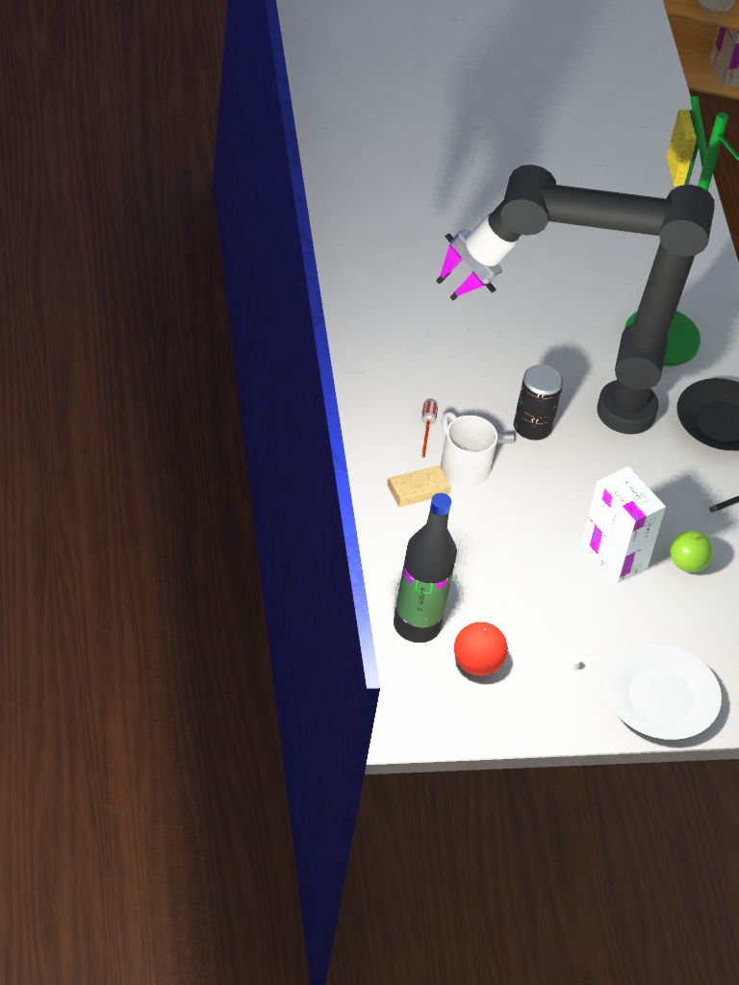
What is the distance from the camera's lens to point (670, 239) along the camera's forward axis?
166.34 inches

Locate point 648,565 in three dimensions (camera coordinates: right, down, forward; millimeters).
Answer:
(447, 116, 4373)

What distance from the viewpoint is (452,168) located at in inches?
194.28

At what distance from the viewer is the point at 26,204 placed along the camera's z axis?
571.8 cm

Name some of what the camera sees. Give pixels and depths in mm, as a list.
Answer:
- sponge (682, 148): 4458 mm
- box (419, 486): 4412 mm

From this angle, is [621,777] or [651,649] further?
[621,777]

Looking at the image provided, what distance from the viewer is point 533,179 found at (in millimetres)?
4299

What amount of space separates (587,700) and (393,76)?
1.436 metres

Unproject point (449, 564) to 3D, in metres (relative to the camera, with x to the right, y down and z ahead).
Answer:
(0.121, 0.108, 4.102)

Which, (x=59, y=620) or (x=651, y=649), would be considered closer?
(x=651, y=649)

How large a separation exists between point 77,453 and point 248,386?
360mm

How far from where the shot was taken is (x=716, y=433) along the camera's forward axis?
4.580 meters

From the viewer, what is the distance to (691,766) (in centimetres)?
497.0

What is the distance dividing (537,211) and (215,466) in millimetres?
1238

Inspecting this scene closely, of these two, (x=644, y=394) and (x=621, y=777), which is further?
(x=621, y=777)

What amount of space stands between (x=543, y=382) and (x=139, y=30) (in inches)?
79.94

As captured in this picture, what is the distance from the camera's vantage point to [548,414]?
4.482 m

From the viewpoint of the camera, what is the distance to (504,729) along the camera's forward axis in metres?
4.145
